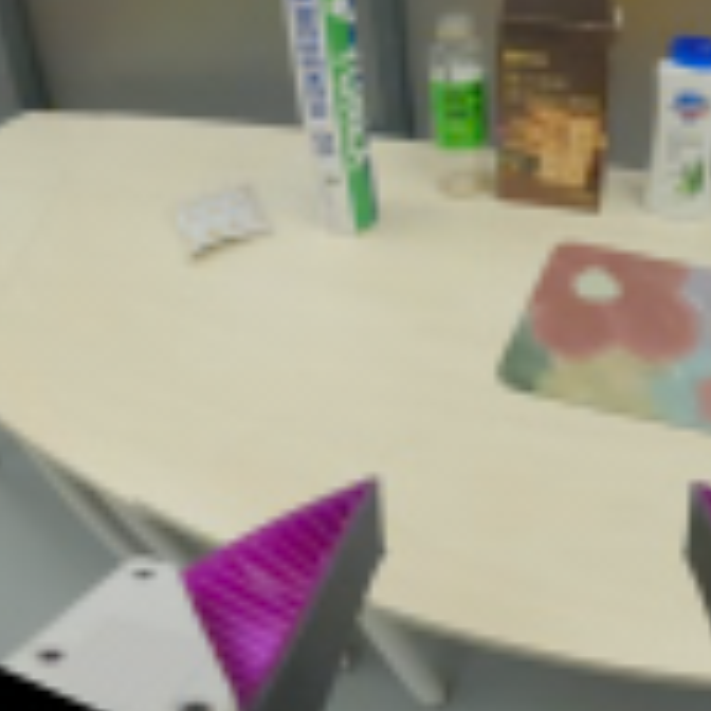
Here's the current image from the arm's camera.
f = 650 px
The estimated depth of the spot at (470, 551) from the camera is 17.2 inches.
Looking through the camera, the tall green-and-white box at (329, 55) is about 22.1 inches away.
The long pale table at (151, 351) is at a depth of 25.2 inches.
